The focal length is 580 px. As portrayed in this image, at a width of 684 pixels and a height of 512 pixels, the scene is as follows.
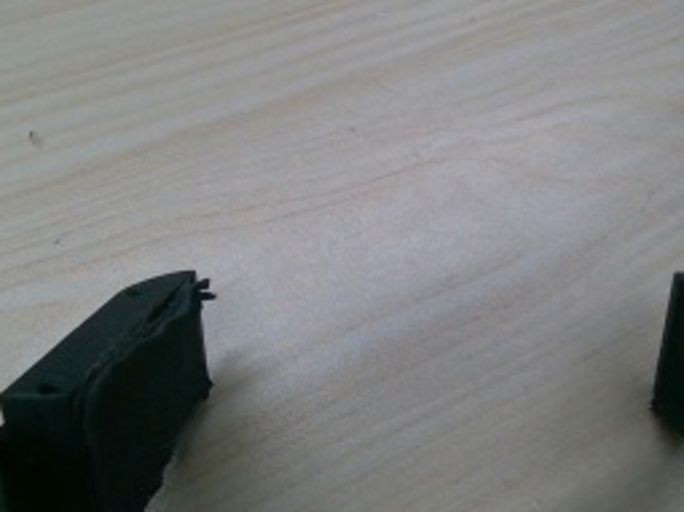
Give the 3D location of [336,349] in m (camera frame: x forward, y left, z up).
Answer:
(0.112, 0.001, -0.018)

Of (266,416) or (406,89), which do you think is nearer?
(266,416)

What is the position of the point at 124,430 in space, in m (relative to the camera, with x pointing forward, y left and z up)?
(0.069, 0.025, -0.020)

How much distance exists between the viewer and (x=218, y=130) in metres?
0.139

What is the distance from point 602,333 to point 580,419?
1.8 cm

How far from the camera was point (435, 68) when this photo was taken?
0.144 m

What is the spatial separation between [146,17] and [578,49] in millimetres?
112

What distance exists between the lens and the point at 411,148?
0.133 m

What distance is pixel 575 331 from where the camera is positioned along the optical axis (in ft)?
0.364

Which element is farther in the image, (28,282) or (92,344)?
(28,282)

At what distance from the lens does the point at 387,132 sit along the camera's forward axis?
0.136 metres

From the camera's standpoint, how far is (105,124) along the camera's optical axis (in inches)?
5.56

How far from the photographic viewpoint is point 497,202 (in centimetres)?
12.5

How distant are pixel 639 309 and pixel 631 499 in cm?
3.7

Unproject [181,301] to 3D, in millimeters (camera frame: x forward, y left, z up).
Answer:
(84, 22, -6)

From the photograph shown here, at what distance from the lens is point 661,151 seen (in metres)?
0.130

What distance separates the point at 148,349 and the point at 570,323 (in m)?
0.079

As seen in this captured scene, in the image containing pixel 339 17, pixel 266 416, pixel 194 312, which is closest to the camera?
pixel 194 312

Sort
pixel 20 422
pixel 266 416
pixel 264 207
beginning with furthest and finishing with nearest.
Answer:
1. pixel 264 207
2. pixel 266 416
3. pixel 20 422

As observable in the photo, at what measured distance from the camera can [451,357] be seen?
110 millimetres

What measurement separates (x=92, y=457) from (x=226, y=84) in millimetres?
104

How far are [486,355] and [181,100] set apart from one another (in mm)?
93

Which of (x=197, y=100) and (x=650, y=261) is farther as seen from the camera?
(x=197, y=100)
